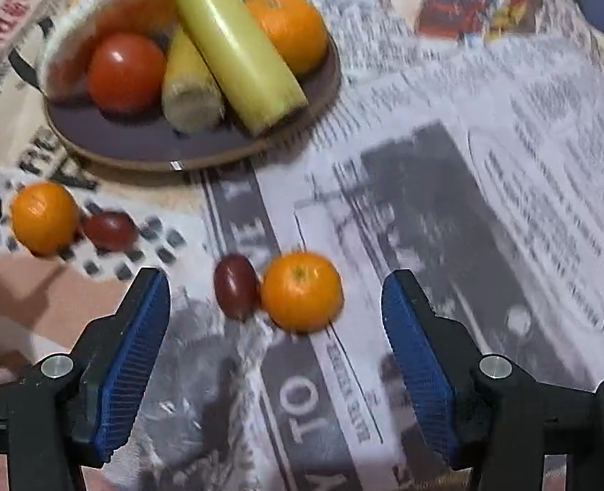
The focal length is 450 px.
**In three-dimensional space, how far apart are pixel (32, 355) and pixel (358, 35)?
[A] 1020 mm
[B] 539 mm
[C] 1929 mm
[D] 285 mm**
D

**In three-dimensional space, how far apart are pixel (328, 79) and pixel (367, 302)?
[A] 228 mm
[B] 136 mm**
B

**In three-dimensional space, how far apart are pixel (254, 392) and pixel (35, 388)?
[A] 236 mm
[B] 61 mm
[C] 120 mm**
C

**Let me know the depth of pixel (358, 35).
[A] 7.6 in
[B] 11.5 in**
B

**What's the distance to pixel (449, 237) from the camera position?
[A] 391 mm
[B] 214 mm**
B

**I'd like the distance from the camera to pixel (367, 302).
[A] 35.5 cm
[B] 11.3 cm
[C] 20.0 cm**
C

